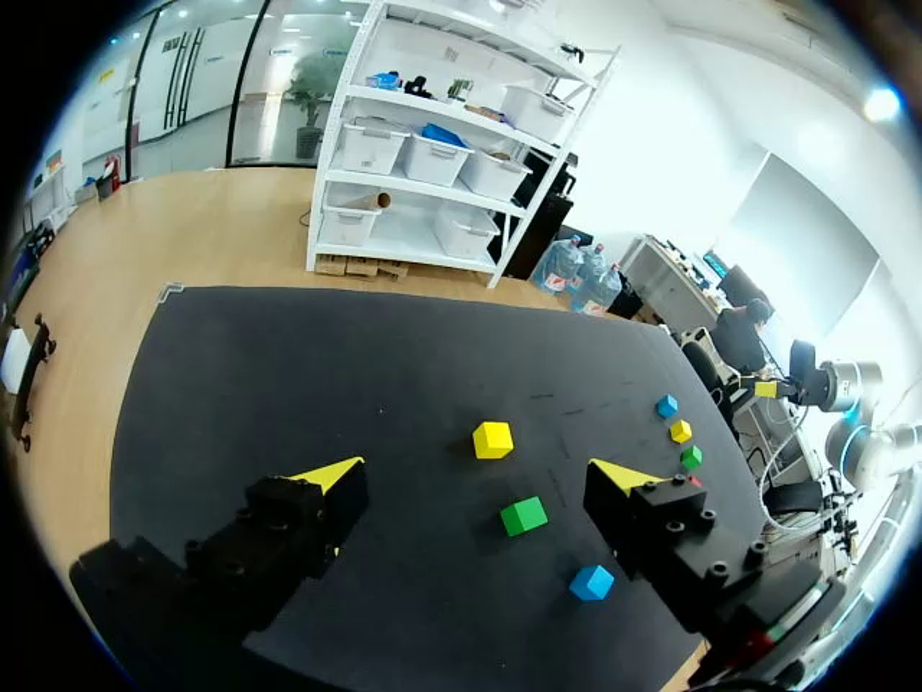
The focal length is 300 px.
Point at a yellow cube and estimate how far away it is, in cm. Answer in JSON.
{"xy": [494, 440], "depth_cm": 29.8}
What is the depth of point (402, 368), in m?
0.350
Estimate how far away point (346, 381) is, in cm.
30.7
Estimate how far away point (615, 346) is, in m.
0.594
